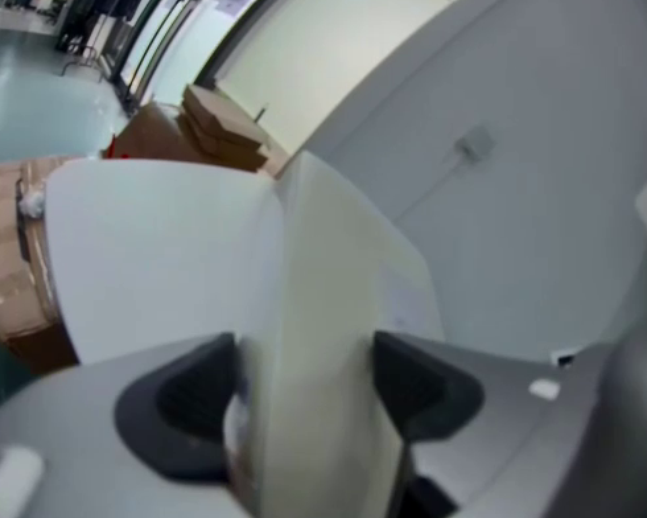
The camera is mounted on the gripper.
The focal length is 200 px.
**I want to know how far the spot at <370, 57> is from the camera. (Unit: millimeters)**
Roughly 659 millimeters

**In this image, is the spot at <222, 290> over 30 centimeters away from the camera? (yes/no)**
No

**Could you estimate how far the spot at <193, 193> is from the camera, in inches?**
Roughly 9.5 inches

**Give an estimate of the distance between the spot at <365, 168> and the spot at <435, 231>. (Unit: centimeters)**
Roughly 28.8 centimeters

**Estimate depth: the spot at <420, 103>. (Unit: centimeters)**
Roughly 45.8 centimeters

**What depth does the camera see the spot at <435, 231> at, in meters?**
Roughly 0.570 meters

